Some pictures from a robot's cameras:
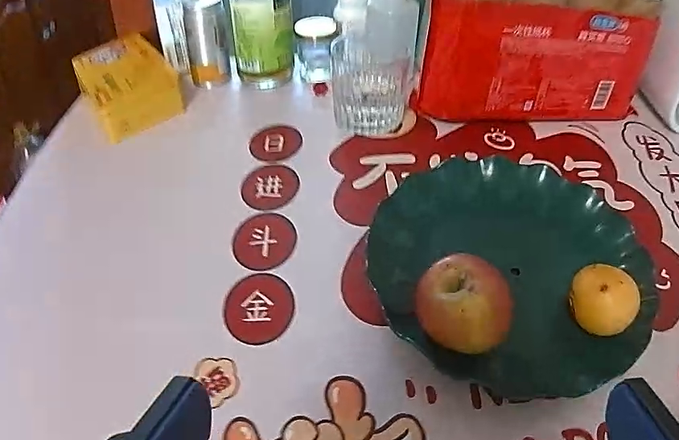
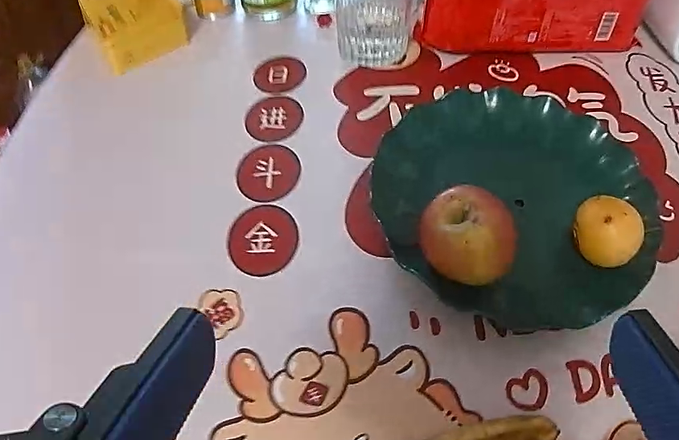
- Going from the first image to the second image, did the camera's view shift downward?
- Yes.
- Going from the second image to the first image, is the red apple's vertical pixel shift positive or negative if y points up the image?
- Negative.
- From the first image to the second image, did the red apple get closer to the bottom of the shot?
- No.
